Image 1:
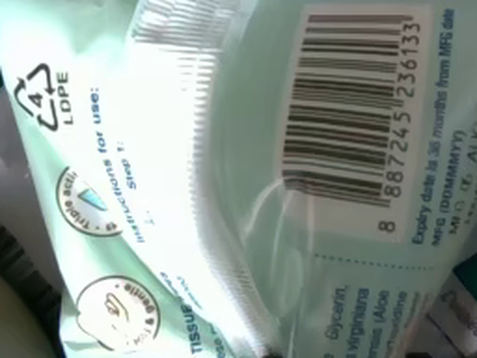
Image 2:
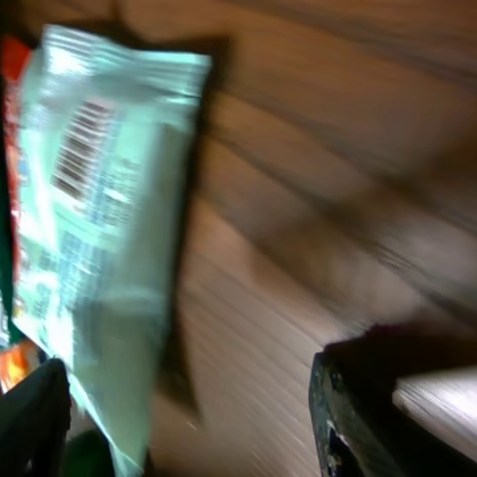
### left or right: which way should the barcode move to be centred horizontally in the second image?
Right

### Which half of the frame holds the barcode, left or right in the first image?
Right

